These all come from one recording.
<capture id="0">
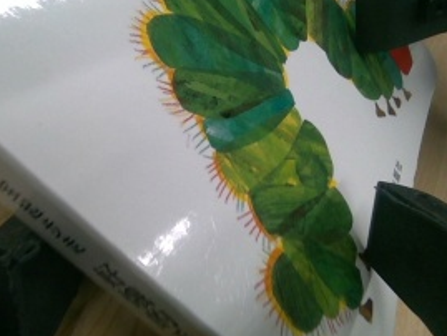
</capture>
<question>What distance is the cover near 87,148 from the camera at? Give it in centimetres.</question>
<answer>Close to 5.7 centimeters.</answer>
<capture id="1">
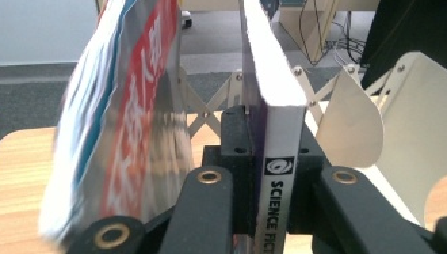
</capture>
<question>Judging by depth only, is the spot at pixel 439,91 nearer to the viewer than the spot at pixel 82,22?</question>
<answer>yes</answer>
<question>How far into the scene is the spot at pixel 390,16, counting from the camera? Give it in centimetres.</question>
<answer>133.8 centimeters.</answer>
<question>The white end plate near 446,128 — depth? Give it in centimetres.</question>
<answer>Looks like 31.7 centimeters.</answer>
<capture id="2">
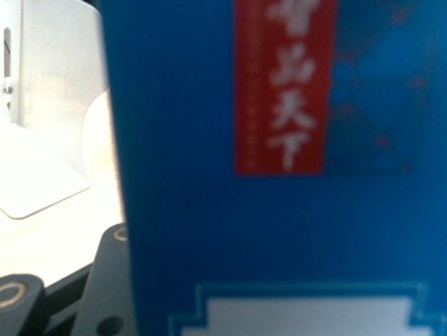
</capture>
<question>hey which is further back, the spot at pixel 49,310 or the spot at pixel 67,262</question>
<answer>I think the spot at pixel 67,262.</answer>
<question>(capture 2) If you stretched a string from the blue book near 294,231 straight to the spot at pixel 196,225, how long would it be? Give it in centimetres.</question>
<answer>Just about 1.5 centimeters.</answer>
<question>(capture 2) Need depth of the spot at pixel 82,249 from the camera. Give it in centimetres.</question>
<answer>Maybe 25.8 centimeters.</answer>
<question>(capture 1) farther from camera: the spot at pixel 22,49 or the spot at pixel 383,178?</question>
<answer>The spot at pixel 22,49 sits farther back.</answer>
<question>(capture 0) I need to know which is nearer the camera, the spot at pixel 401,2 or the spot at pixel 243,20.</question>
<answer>The spot at pixel 243,20 is the nearer one.</answer>
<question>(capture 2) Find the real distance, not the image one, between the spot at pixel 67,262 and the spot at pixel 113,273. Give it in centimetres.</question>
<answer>About 21.2 centimeters, straight-line.</answer>
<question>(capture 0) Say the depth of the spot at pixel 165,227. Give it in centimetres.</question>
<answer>Its depth is about 6.2 centimeters.</answer>
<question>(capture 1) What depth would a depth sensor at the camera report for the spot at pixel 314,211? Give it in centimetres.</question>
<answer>Estimated at 7.8 centimeters.</answer>
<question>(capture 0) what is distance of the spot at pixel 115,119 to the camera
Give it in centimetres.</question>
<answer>That's 6.2 centimeters.</answer>
